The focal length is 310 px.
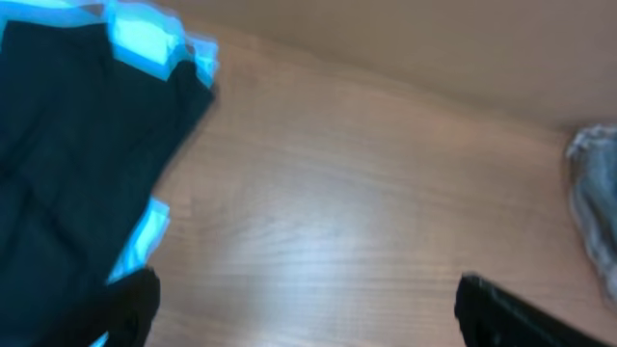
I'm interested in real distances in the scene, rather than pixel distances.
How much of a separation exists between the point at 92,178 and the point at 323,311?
295mm

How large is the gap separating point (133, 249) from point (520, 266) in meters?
0.51

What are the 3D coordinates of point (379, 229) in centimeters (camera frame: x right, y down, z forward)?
(9.2, 7.3, 41.4)

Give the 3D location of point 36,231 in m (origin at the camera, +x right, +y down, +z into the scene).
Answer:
(-0.261, 0.055, 0.296)

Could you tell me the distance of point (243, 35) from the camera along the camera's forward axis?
454 mm

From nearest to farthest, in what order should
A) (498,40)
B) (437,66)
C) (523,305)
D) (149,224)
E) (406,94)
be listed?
1. (523,305)
2. (149,224)
3. (498,40)
4. (437,66)
5. (406,94)

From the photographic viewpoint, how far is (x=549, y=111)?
51.9 cm

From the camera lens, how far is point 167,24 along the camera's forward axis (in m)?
0.40

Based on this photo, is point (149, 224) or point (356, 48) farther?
point (356, 48)

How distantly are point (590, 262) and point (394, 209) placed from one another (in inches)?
13.04

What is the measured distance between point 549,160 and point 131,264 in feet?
2.07

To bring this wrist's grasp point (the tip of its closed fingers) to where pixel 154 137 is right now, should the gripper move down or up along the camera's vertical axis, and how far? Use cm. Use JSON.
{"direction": "up", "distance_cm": 7.7}

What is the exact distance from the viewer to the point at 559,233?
480 millimetres

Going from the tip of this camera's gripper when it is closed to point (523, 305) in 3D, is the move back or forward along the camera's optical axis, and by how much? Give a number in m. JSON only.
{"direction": "back", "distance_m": 0.025}

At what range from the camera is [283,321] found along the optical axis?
1.162 ft

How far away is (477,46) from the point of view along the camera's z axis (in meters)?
0.41

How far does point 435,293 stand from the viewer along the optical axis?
405mm

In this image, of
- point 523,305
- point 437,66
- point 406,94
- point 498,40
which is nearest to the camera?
point 523,305

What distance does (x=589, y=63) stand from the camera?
413mm

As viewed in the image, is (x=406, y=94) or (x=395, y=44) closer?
(x=395, y=44)

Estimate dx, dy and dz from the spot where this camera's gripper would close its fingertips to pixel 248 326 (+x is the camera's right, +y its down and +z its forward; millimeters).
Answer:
(-67, 134, 249)

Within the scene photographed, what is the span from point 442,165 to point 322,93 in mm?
208

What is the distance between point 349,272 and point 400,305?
77mm

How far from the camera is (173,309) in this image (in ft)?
1.09

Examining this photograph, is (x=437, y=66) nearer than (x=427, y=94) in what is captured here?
Yes

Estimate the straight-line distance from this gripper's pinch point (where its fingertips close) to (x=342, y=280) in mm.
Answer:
306

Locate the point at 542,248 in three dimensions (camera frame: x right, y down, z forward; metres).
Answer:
(0.349, 0.111, 0.464)
